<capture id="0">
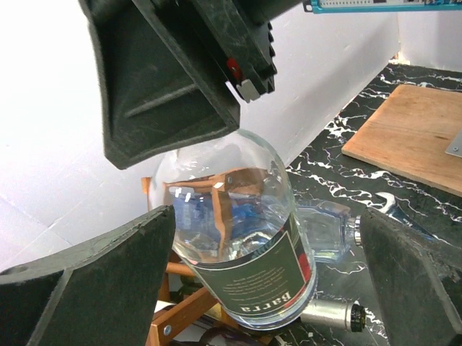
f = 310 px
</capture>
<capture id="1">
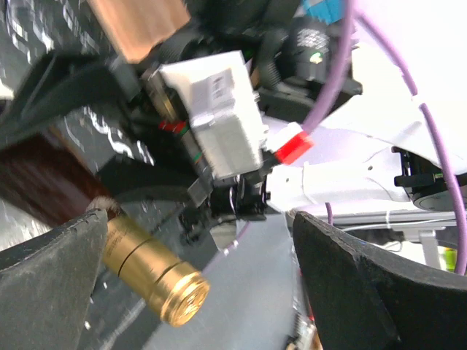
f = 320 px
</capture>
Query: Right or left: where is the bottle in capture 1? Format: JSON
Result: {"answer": "left"}
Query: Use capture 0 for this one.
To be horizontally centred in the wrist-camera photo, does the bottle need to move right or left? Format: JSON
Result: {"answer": "left"}
